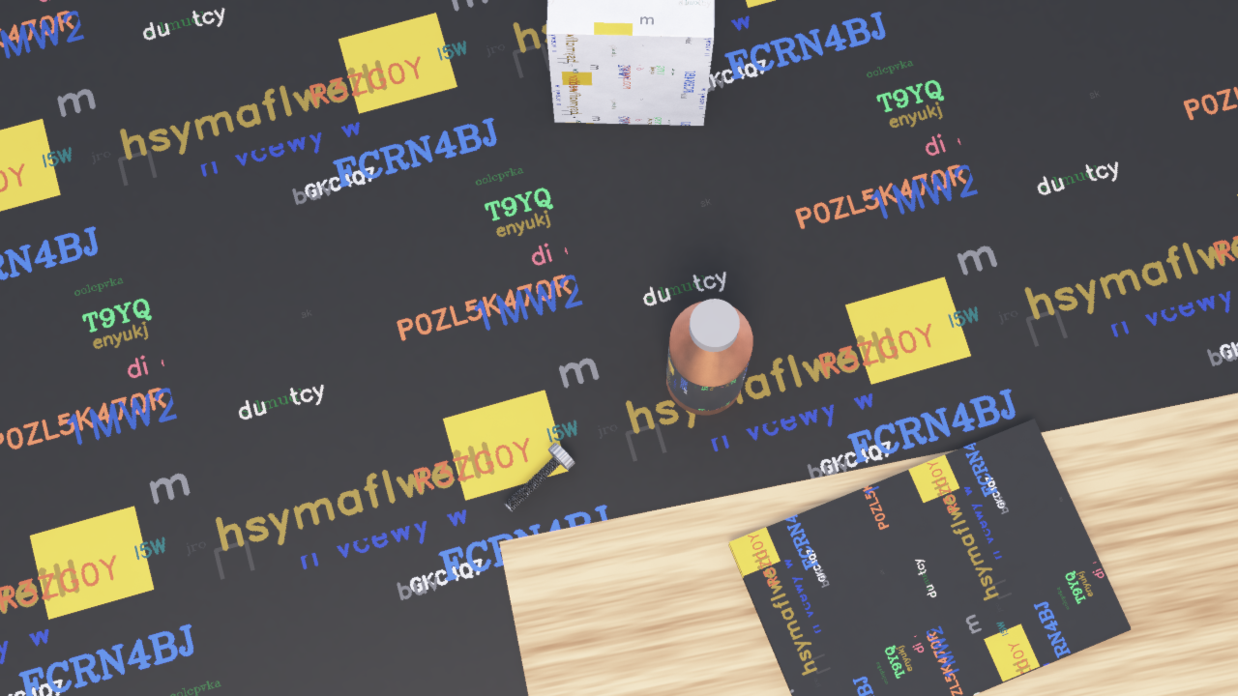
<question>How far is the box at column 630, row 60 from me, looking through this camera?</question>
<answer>1.30 meters</answer>
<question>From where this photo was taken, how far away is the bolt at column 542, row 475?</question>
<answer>1.34 meters</answer>
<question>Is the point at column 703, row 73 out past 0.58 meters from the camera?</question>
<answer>Yep</answer>
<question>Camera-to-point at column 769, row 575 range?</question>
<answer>1.33 meters</answer>
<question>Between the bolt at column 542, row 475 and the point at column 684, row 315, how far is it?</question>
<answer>0.16 meters</answer>
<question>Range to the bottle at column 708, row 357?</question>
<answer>1.25 meters</answer>
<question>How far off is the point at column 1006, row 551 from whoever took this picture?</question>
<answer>1.33 meters</answer>
